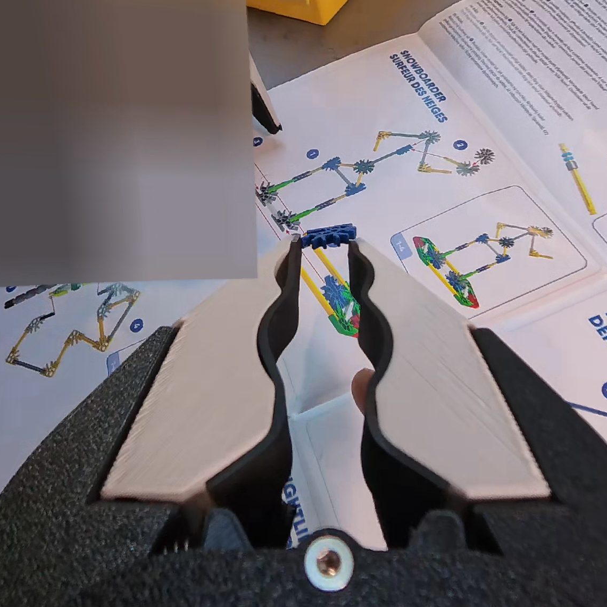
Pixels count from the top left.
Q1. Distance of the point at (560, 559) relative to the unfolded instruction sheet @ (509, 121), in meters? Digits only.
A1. 0.21

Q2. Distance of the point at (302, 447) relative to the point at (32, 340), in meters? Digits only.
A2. 0.15

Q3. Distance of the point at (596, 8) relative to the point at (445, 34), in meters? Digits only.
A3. 0.08

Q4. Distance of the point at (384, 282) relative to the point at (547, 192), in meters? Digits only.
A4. 0.13

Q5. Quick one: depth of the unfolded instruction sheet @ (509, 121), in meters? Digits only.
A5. 0.21

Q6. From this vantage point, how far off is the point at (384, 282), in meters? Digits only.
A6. 0.11

